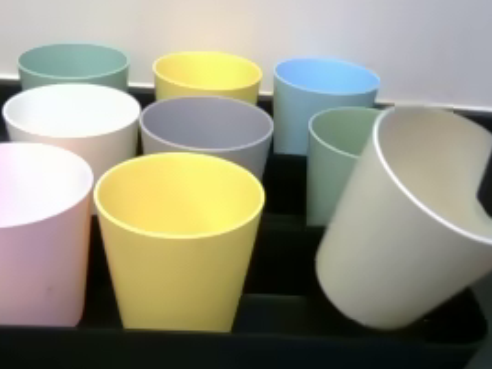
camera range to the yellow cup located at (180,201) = 29.6 centimetres
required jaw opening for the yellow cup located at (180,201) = 6.3 centimetres
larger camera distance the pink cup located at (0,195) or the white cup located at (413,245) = the pink cup
